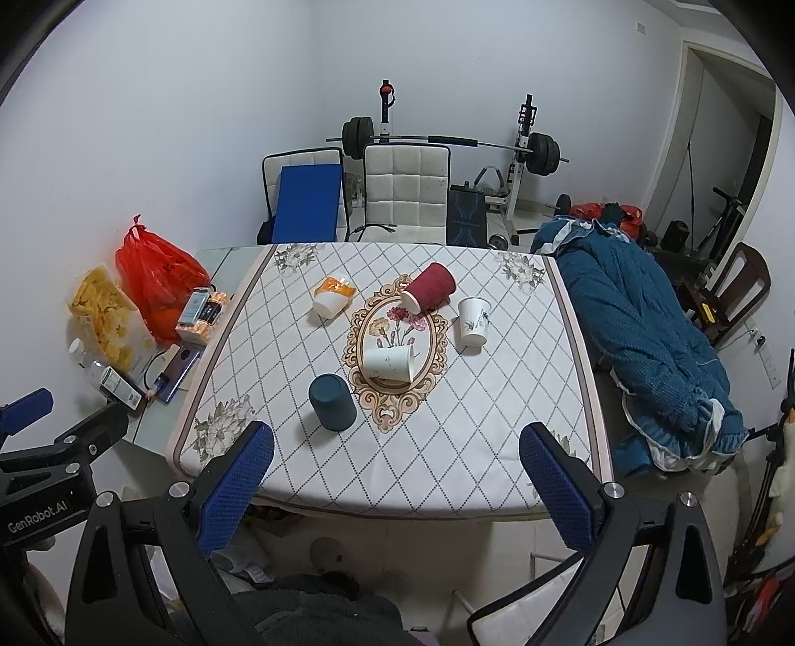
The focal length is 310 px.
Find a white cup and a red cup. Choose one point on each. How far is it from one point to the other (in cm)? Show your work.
White cup: pixel (473, 322), depth ≈ 60.1 cm
Red cup: pixel (429, 293), depth ≈ 65.1 cm
Offset across the image ≈ 10.5 cm
Depth offset = 65.1 - 60.1 = 5.0 cm
Total distance = √(offset across the image² + depth offset²) = √(10.5² + 5.0²) = 11.6 cm
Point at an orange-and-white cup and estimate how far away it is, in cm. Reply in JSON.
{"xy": [334, 297], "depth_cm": 64.7}
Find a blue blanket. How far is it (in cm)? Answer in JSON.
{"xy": [641, 328], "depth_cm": 105.5}
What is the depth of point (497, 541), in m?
0.93
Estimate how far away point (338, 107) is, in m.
1.76
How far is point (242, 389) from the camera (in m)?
0.57
